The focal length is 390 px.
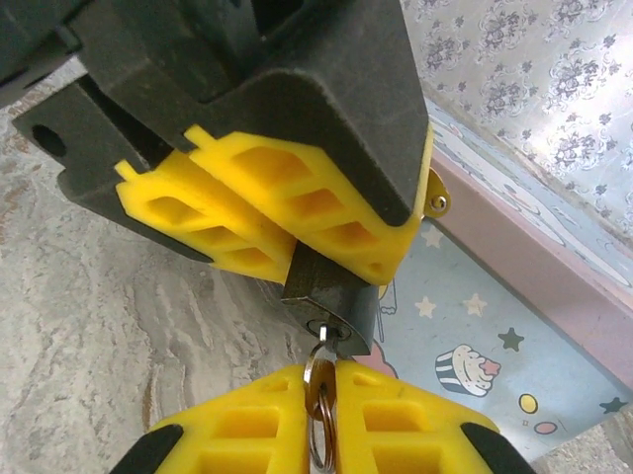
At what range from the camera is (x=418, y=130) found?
7.8 centimetres

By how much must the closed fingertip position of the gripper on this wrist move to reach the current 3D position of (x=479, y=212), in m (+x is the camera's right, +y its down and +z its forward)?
(0.045, -0.042, 0.016)

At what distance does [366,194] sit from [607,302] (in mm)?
79

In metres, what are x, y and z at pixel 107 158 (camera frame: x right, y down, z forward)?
(-0.034, -0.013, 0.062)

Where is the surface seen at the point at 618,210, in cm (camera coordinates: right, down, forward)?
(37.7, -3.3, 47.9)

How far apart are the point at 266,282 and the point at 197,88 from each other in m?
0.140

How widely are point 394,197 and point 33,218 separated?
0.155 m

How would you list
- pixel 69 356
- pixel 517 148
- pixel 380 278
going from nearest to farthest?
pixel 380 278 → pixel 69 356 → pixel 517 148

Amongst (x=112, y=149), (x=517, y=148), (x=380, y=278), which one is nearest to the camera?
(x=112, y=149)

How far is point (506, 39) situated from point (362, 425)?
1.929ft

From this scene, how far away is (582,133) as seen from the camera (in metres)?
0.483

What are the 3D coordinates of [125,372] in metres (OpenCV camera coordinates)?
(-0.065, 0.045, 0.128)

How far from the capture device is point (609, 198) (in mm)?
482

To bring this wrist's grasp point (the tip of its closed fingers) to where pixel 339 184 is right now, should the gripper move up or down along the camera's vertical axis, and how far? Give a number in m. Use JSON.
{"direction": "up", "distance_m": 0.044}

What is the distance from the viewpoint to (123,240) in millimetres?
164

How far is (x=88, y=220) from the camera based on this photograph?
16.3cm

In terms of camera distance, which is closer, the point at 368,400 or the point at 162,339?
the point at 368,400

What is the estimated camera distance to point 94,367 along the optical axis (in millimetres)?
126

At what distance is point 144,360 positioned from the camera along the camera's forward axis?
134 mm

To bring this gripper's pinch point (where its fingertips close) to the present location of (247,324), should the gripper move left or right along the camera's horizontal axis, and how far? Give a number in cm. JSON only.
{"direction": "left", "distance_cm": 3.0}

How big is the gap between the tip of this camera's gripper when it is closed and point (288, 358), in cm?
6.7

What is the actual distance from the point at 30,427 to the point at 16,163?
0.382ft

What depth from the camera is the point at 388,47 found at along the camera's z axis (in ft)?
0.223

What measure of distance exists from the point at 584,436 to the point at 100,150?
246 mm

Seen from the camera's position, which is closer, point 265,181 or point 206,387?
point 265,181

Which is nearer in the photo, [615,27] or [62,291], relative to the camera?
[62,291]

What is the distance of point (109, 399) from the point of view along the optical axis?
121 mm
